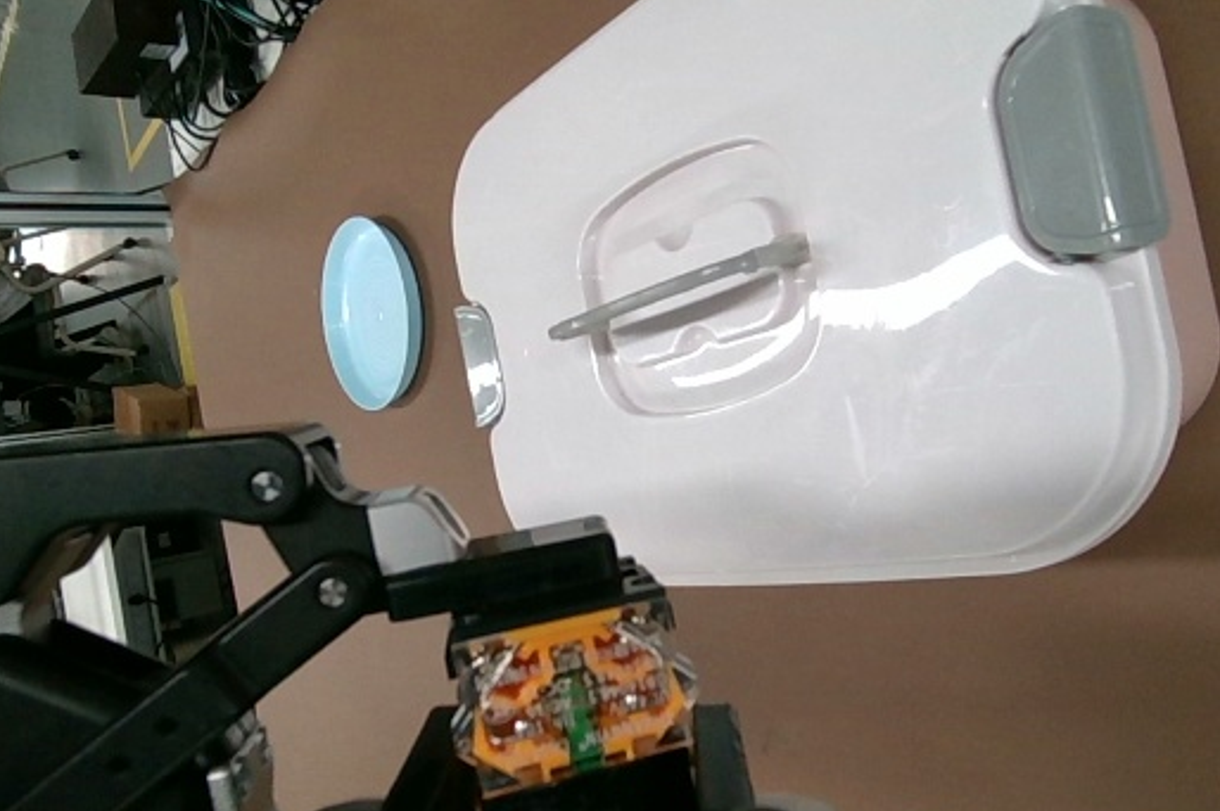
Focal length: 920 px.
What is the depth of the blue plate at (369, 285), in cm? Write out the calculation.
Real size ≈ 18.0 cm
Edge pixels: (364, 220), (381, 407)
Size in the image = √((381 − 364)² + (407 − 220)²) = 188 px
Depth = focal length × real size ÷ size in the image = 920 × 18.0 ÷ 188 = 88.1 cm
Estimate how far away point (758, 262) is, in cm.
31.8
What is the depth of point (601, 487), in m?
0.41
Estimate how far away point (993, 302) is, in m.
0.27
